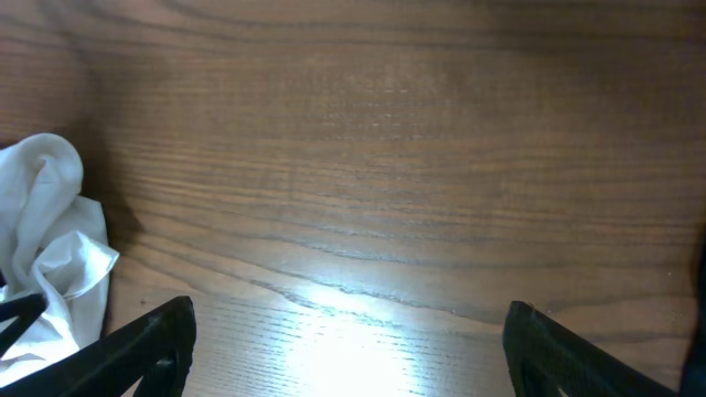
how far to the cloth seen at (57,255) from the fingertips 282 mm.
